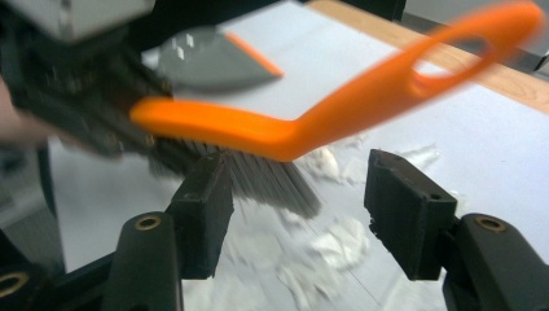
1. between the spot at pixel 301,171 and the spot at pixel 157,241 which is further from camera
spot at pixel 301,171
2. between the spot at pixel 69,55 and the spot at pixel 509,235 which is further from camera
spot at pixel 69,55
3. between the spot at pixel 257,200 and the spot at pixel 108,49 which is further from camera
spot at pixel 257,200
